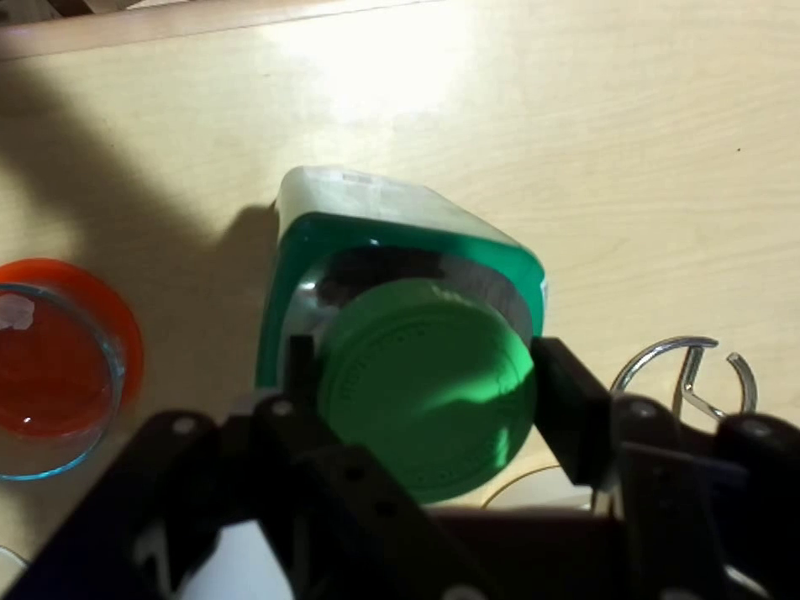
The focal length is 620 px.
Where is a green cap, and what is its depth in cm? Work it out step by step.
Location: (428, 368)
Edge pixels: (341, 312), (515, 452)
Size in the image = sqrt((515 - 341)**2 + (452 - 312)**2) = 223 px
Real size ~ 5.5 cm
Distance = focal length * real size / size in the image = 620 * 5.5 / 223 = 15.3 cm
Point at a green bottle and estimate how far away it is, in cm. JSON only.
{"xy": [409, 286], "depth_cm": 15.4}
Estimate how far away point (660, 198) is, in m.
0.516
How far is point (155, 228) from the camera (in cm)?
49.6
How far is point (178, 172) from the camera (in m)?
0.486
